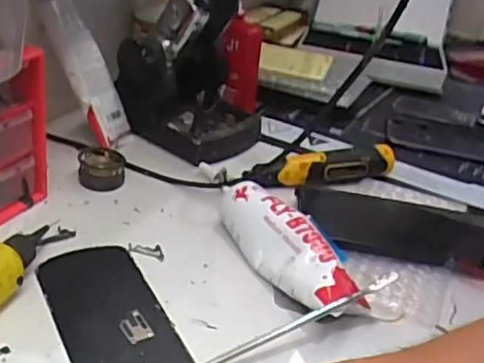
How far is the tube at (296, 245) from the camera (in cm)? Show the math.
Edges: (233, 186), (330, 304)
Physical span parallel to the image plane ≈ 10.8 cm
Span in pixels = √((330 − 233)² + (304 − 186)²) = 153 px
Focal length ≈ 600 px
Depth = focal length × physical span / span in pixels = 600 × 10.8 / 153 = 42.4 cm
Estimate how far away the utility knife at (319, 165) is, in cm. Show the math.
Edges: (242, 177), (395, 160)
Physical span parallel to the image plane ≈ 13.7 cm
Span in pixels = √((395 − 242)² + (177 − 160)²) = 154 px
Depth = focal length × physical span / span in pixels = 600 × 13.7 / 154 = 53.4 cm
